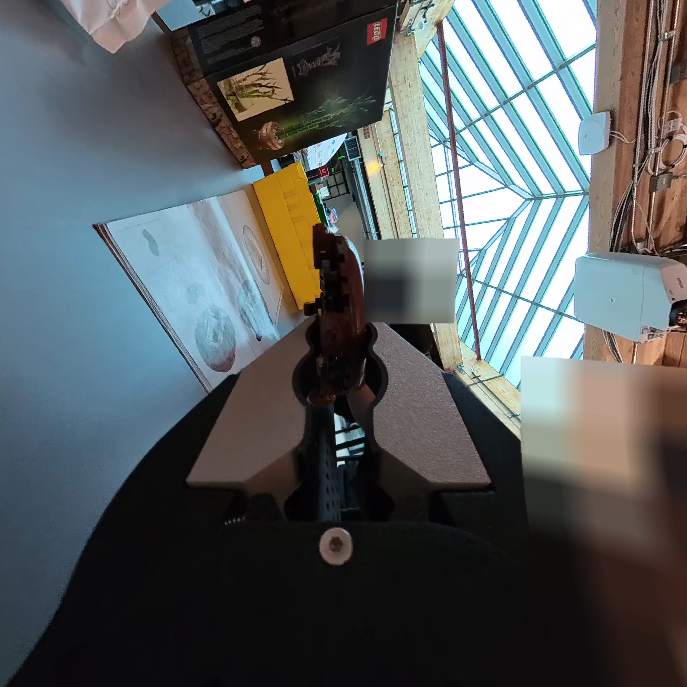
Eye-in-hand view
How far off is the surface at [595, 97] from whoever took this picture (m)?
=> Approx. 2.044 metres.
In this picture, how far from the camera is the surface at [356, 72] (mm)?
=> Approx. 409 millimetres.
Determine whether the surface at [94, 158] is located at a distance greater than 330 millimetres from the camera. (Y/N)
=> N.
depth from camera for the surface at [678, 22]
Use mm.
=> Approx. 1729 millimetres.
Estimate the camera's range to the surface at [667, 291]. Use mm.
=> Approx. 1683 millimetres.
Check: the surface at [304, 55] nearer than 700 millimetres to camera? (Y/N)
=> Y.
